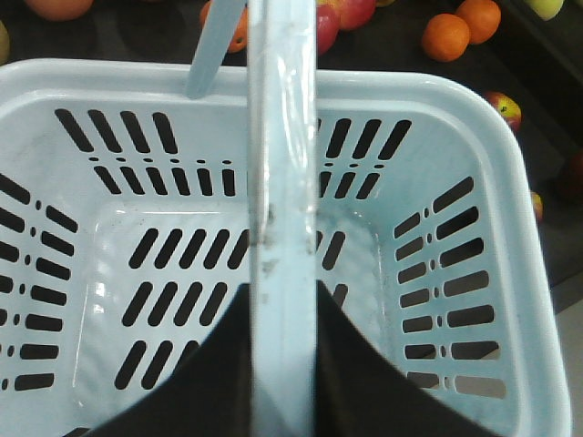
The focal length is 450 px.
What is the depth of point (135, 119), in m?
0.255
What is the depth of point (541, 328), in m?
0.194
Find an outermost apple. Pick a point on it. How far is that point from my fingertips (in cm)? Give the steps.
Where the fingertips would meet: pixel (283, 313), depth ≈ 12.0 cm
Outermost apple: pixel (503, 104), depth ≈ 60.2 cm
Ahead = object depth - fingertip depth = 60.2 - 12.0 = 48.2 cm
Right of the fingertips ≈ 29.4 cm
Down from the fingertips ≈ -16.1 cm
Total distance = sqrt(ahead^2 + right^2 + down^2) = sqrt(48.2^2 + 29.4^2 + (-16.1)^2) = 58.7 cm
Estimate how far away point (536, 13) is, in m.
0.737
